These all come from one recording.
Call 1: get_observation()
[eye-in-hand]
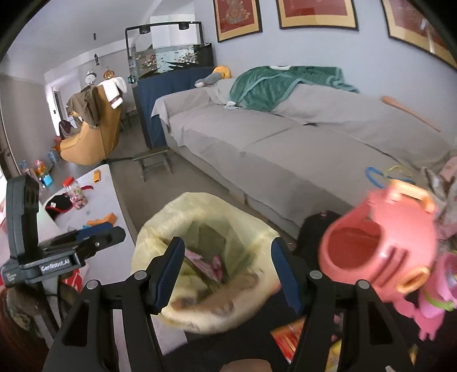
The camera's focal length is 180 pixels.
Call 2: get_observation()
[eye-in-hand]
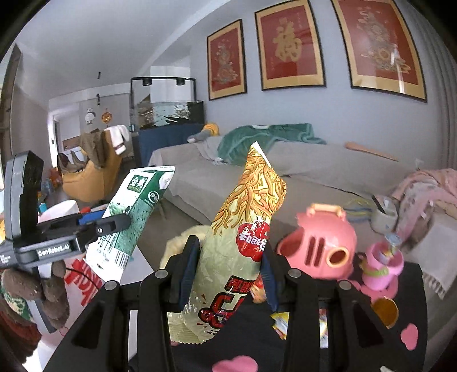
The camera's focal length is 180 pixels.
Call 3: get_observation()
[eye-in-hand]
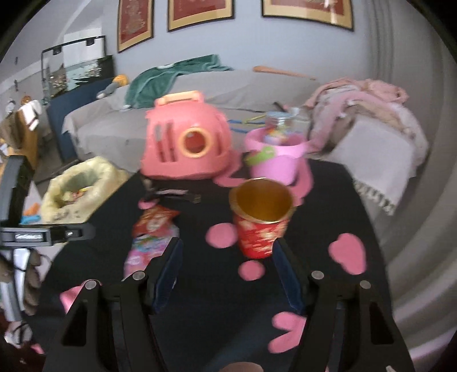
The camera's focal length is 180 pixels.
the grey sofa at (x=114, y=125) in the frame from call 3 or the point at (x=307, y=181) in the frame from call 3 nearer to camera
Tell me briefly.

The point at (x=307, y=181) in the frame from call 3 is closest.

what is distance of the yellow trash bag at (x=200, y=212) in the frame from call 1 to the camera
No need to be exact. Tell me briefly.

Estimated at 14 inches.

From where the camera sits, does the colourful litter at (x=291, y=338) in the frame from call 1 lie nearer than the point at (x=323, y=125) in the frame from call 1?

Yes

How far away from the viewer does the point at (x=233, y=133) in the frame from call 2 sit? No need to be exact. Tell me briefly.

69 inches from the camera.

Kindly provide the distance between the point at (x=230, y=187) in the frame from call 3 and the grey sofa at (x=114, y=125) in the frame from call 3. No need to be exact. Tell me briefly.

Estimated: 47 inches.

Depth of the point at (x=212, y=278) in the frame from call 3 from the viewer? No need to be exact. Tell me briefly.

The camera is 8 inches from the point at (x=212, y=278) in the frame from call 3.

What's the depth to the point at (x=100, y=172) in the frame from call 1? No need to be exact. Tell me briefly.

It's about 33 inches away.

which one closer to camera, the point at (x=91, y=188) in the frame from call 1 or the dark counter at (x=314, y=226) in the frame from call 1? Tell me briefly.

It looks like the dark counter at (x=314, y=226) in the frame from call 1 is nearer.

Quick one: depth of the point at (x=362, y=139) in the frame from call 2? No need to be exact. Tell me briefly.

The camera is 40 inches from the point at (x=362, y=139) in the frame from call 2.

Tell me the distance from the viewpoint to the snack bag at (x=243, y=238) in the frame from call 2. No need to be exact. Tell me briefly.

Around 4 inches.

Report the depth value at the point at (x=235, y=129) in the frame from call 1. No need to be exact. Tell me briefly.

40 inches from the camera.

